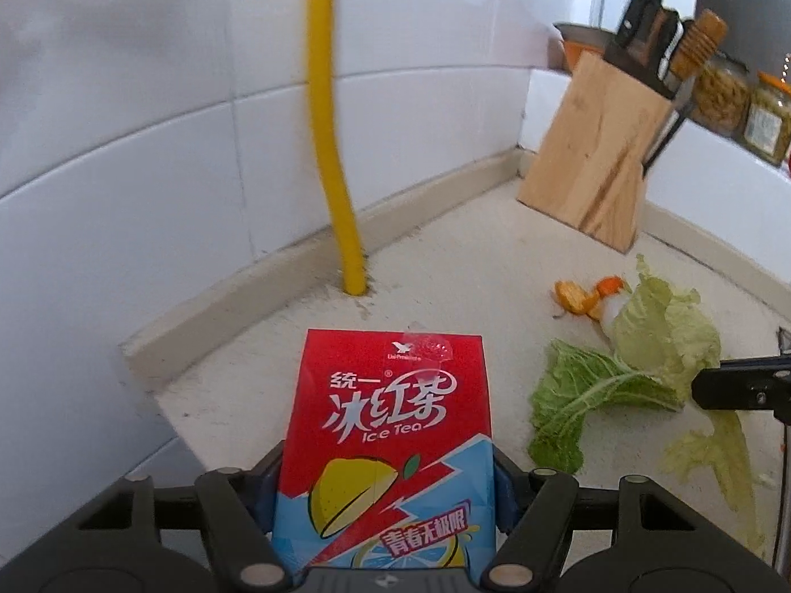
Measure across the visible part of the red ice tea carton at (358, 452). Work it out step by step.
True size ≈ 6.1 cm
Endpoints: (283, 449), (492, 458)
Size in pixels = √((492 - 283)² + (458 - 449)²) = 209 px
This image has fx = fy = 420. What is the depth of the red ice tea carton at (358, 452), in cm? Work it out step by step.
Distance = focal length · true size / size in pixels = 420 · 6.1 / 209 = 12.3 cm
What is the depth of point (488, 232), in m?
0.433
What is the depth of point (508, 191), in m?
0.518
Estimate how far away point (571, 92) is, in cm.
36.0
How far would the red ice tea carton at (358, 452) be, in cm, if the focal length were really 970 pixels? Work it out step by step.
Distance = focal length · true size / size in pixels = 970 · 6.1 / 209 = 28.3 cm
